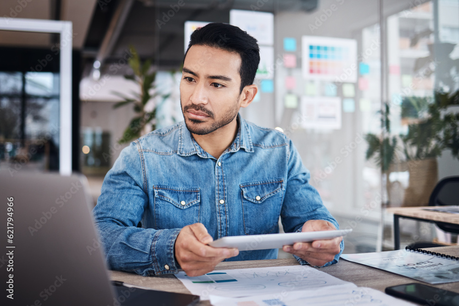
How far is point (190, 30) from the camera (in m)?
4.012
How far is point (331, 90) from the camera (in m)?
3.904
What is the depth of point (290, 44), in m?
3.902
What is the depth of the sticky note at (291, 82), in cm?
389.6
